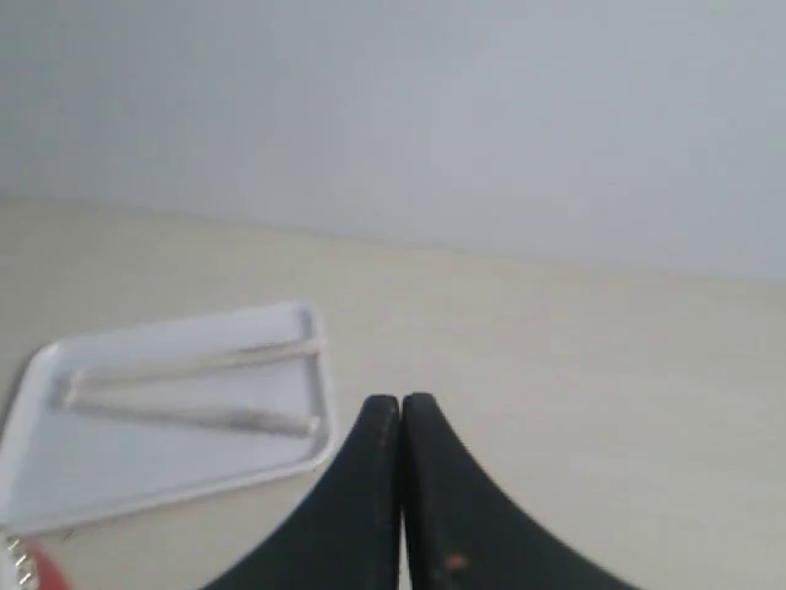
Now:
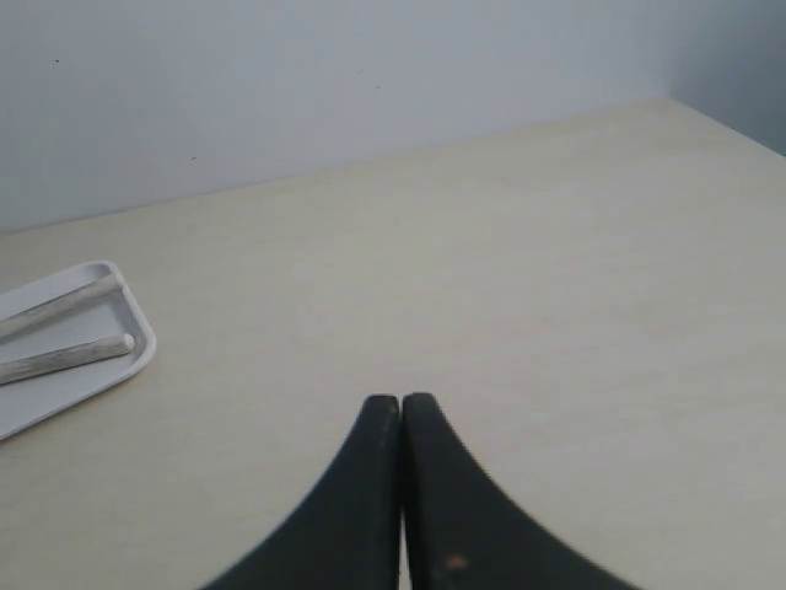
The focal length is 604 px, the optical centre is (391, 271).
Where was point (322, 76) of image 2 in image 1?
[557, 192]
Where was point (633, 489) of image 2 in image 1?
out of view
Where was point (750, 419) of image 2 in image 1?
out of view
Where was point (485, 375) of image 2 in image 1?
out of view
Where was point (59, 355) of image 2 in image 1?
[257, 418]
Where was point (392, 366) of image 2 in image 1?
hidden
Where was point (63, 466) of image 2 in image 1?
[242, 549]
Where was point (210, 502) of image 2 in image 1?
out of view
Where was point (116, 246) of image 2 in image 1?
[318, 292]
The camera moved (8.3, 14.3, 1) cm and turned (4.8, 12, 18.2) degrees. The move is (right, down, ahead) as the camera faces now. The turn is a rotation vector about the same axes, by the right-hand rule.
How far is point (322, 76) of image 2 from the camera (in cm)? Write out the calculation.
In image 1: (557, 192)
Lens distortion: small
With the camera's turn undone = (557, 192) rotated by (-4.8, -12, -18.2) degrees = (404, 218)
Disparity in y = 218 - 76 = 142 px
Pixels from centre = 218 - 271 = -53 px
Depth = (focal length * move down - pixels from centre * move ahead) / disparity = (604 * 14.3 - (-53) * 1) / 142 = (8637.2 - (-53)) / 142 = 8690.2 / 142 = 61.2 cm
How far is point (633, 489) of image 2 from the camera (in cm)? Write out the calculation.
In image 1: out of view, so can't triangulate
Depth by eye ~ 30.2 cm
